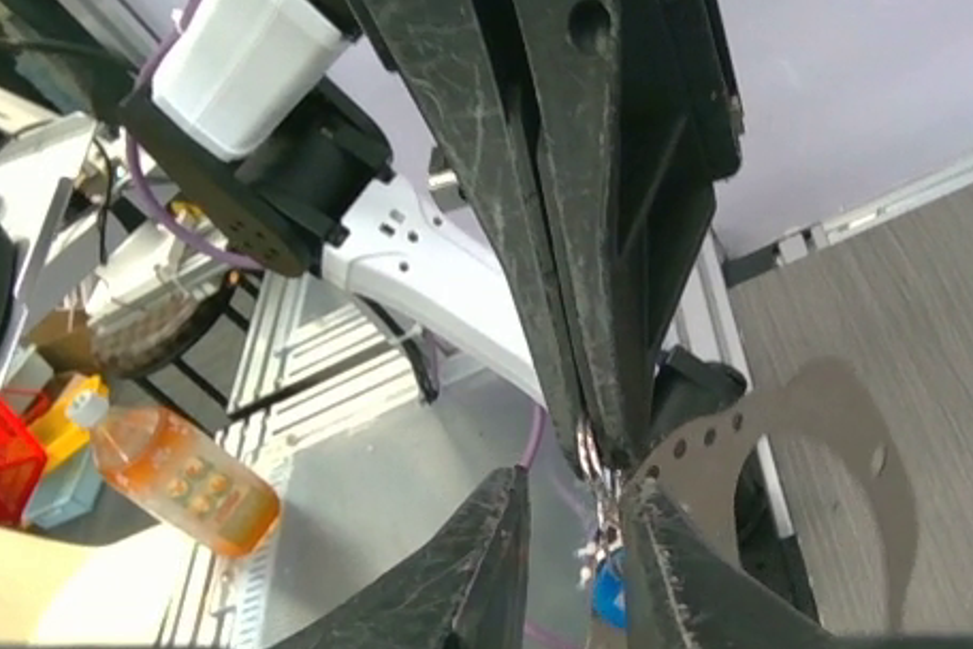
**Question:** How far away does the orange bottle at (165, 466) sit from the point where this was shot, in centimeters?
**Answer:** I'd estimate 77.1 centimeters.

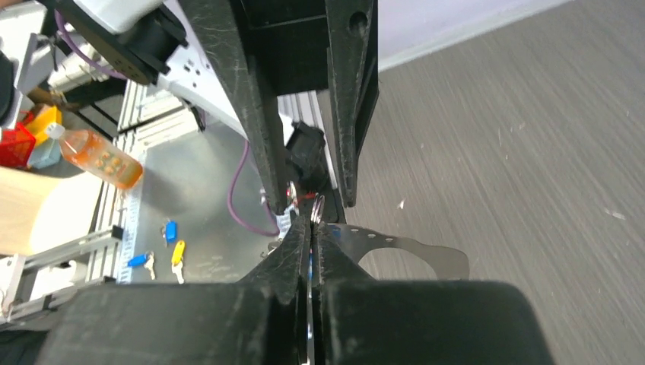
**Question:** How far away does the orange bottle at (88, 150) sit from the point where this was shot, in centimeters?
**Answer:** I'd estimate 67.8 centimeters.

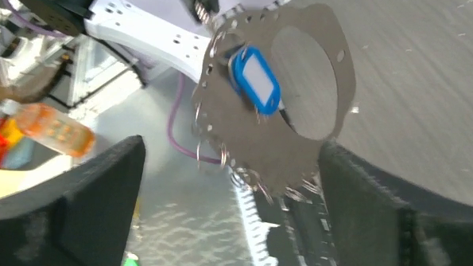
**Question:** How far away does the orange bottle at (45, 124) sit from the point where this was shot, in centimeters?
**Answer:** I'd estimate 74.1 centimeters.

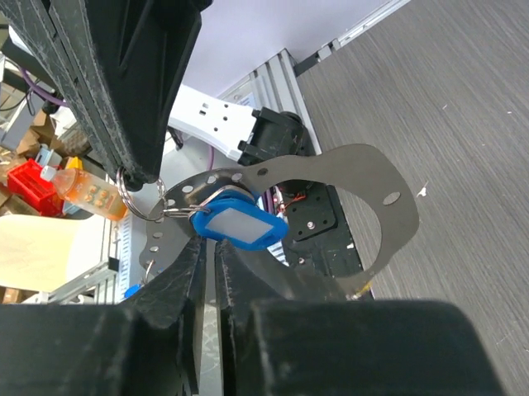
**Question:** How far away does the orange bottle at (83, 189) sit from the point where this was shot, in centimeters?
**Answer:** I'd estimate 76.6 centimeters.

